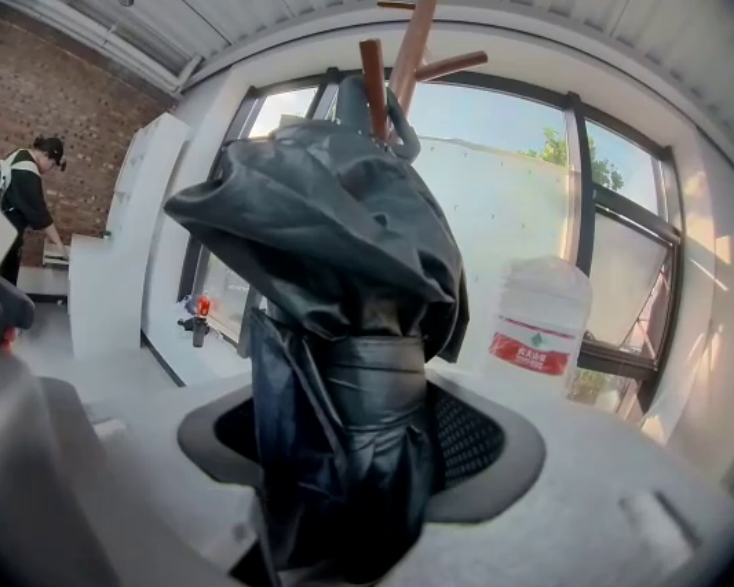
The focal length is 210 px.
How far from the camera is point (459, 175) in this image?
956 millimetres

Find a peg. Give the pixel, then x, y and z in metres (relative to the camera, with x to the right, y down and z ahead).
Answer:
(372, 75), at (0.006, -0.167, 0.111)

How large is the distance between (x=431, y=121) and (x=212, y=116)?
1787mm

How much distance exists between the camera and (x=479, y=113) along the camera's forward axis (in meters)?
0.905

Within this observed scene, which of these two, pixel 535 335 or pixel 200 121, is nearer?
pixel 535 335

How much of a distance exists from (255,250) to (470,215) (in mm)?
1114

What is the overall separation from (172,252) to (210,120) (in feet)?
3.871

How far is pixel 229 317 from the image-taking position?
60.83 inches

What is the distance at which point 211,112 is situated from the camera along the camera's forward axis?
109.8 cm

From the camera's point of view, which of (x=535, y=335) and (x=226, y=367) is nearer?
(x=535, y=335)

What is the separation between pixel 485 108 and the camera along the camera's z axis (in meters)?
0.891

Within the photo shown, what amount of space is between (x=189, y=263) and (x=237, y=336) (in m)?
0.851

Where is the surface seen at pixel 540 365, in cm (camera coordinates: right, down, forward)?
(39.1, 17.2, 39.2)

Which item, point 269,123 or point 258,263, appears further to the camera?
point 269,123

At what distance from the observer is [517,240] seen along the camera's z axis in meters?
0.896

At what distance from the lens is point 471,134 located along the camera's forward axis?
0.927 meters

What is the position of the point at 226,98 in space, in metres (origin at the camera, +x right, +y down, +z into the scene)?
(-1.246, -1.699, 1.145)

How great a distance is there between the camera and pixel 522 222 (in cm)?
88.3
